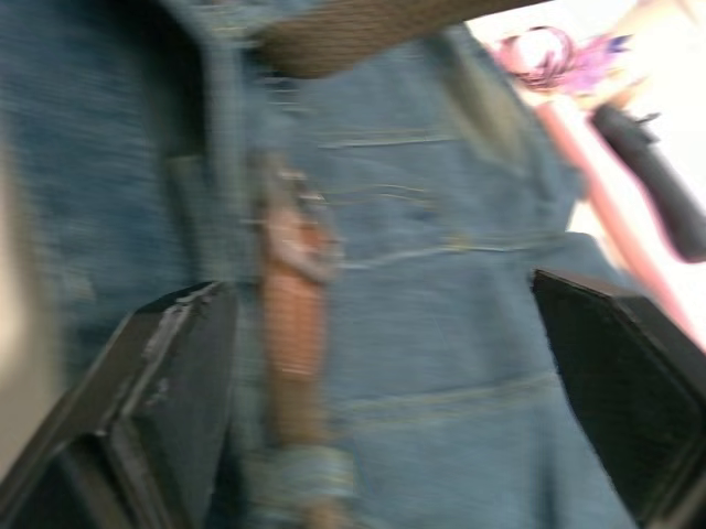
* **distance camera to point <374, 289>:** 0.172 meters.
* **point <471, 430> distance to camera:** 0.166 meters.
* **measured depth of point <487, 391>:** 0.181 meters.
* **distance camera to point <645, 510>:** 0.064 meters.
* **point <606, 402> camera depth:** 0.073 meters.
* **point <460, 218> depth value:** 0.236 meters.
